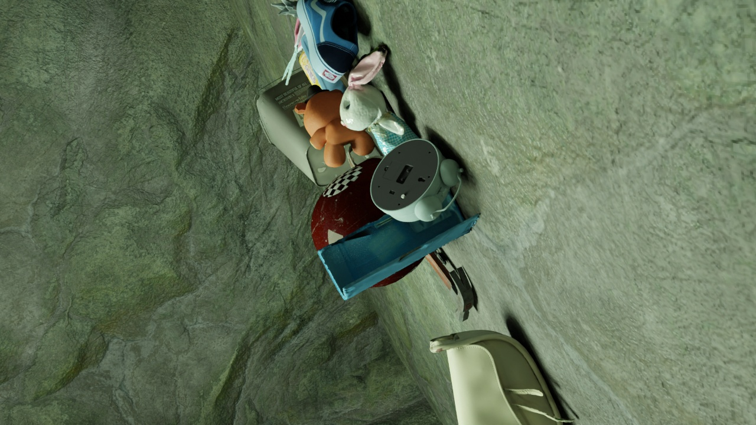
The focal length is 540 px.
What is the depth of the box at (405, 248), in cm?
81.4
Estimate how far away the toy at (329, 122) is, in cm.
100.2
